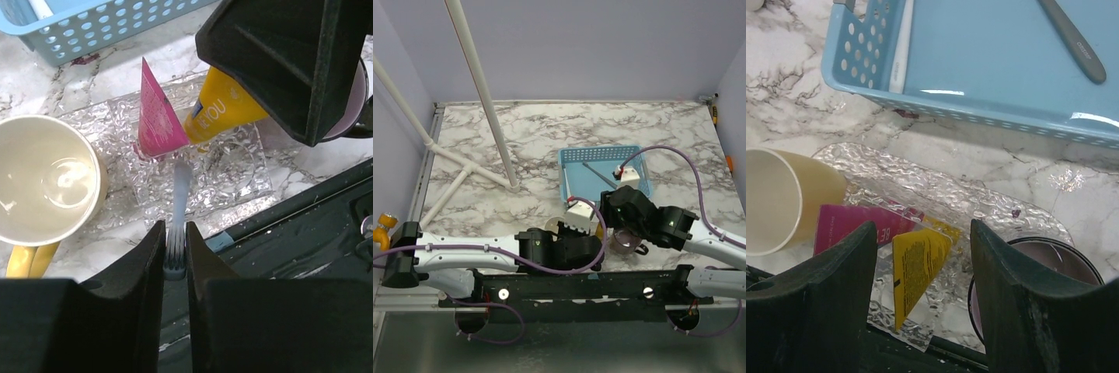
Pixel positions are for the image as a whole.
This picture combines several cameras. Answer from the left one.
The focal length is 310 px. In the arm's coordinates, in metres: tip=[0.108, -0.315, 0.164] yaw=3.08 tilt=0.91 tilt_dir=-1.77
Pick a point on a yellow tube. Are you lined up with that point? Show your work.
Yellow tube: at (222, 116)
Spot straight below the gripper: (175, 228)
Error right in the picture ≈ 0.036 m
Error up in the picture ≈ 0.068 m
Picture right, in the arm's axes = (cos(yaw), sin(yaw)) = (cos(3.08), sin(3.08)) = (-0.998, 0.062)
Picture up, in the arm's axes = (-sin(yaw), cos(yaw)) = (-0.062, -0.998)
Move = error right * picture right + error up * picture up = 0.036 * (-0.998, 0.062) + 0.068 * (-0.062, -0.998) = (-0.040, -0.066) m
New position = tip + move = (0.108, -0.315) + (-0.040, -0.066) = (0.068, -0.381) m
Length of the move = sqrt((-0.040)^2 + (-0.066)^2) = 0.077 m
Lined up (within 0.02 m)? 0.077 >= 0.02, so no
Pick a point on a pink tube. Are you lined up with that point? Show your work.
Pink tube: at (156, 116)
Spot straight below the gripper: (175, 228)
Error right in the picture ≈ -0.009 m
Error up in the picture ≈ 0.061 m
Picture right, in the arm's axes = (cos(yaw), sin(yaw)) = (cos(3.08), sin(3.08)) = (-0.998, 0.062)
Picture up, in the arm's axes = (-sin(yaw), cos(yaw)) = (-0.062, -0.998)
Move = error right * picture right + error up * picture up = -0.009 * (-0.998, 0.062) + 0.061 * (-0.062, -0.998) = (0.005, -0.061) m
New position = tip + move = (0.108, -0.315) + (0.005, -0.061) = (0.113, -0.376) m
Length of the move = sqrt(0.005^2 + (-0.061)^2) = 0.061 m
Lined up (within 0.02 m)? 0.061 >= 0.02, so no
